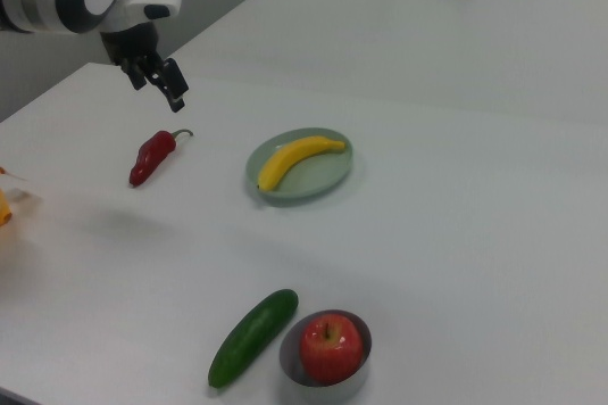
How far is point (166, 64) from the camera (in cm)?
100.1
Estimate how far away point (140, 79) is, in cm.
111.7
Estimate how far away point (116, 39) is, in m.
0.967
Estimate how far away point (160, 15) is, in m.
0.954
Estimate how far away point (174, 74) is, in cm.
101.6
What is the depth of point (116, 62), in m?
1.087
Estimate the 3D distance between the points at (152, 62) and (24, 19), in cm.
21.2
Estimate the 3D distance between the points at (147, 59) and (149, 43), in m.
0.026
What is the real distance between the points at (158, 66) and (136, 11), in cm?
9.9
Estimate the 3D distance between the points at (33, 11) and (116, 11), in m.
0.128
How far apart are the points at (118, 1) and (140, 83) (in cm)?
22.6
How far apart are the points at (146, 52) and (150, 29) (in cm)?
3.5
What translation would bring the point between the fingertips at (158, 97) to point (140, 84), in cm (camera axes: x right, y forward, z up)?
-3.4, 1.6, 2.1
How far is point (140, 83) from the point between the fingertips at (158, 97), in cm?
4.4
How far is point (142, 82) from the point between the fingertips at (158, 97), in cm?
4.4
